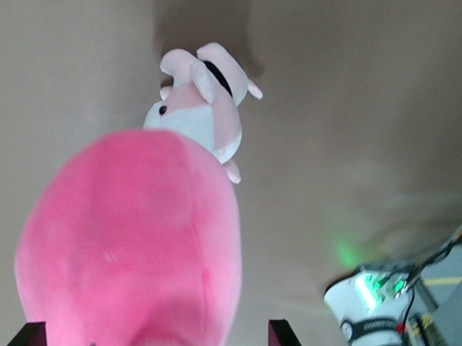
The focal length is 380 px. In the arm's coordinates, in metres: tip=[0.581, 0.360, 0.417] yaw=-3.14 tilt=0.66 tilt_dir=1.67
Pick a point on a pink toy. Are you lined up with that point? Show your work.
Pink toy: pixel (129, 251)
Where the gripper would land if lowered straight down: (157, 326)
Offset right in the picture ≈ -0.012 m
Offset up in the picture ≈ 0.006 m
Picture right, in the arm's axes = (cos(yaw), sin(yaw)) = (cos(-3.14), sin(-3.14)) = (-1.000, -0.002)
Picture up, in the arm's axes = (-sin(yaw), cos(yaw)) = (0.002, -1.000)
Move = offset right × picture right + offset up × picture up = -0.012 × (-1.000, -0.002) + 0.006 × (0.002, -1.000) = (0.012, -0.006) m
Goal = tip + move = (0.581, 0.360) + (0.012, -0.006) = (0.593, 0.354) m
Length of the move = √(0.012² + (-0.006)²) = 0.013 m
Lined up (within 0.02 m)? 0.013 < 0.02, so yes
